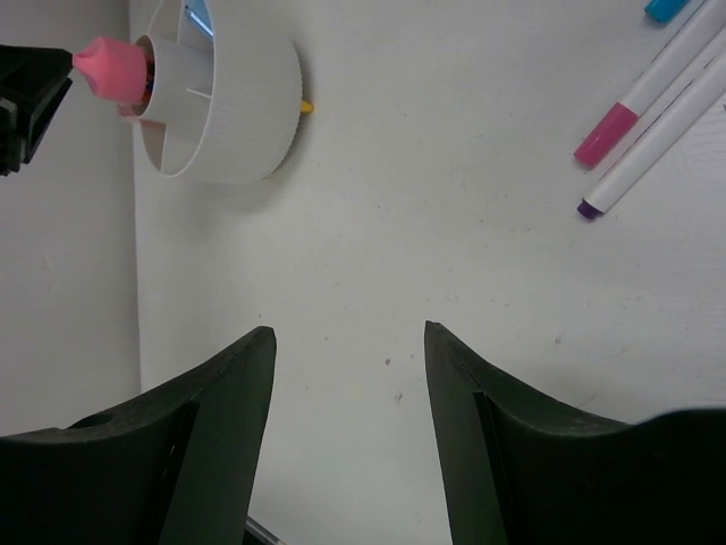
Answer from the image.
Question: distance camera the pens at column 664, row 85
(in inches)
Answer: 8.0

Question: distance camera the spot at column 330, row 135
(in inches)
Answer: 14.5

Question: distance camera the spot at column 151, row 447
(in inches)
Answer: 2.6

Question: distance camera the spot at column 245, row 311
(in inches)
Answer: 18.7

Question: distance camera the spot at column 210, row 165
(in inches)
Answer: 13.9

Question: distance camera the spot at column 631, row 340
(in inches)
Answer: 8.7

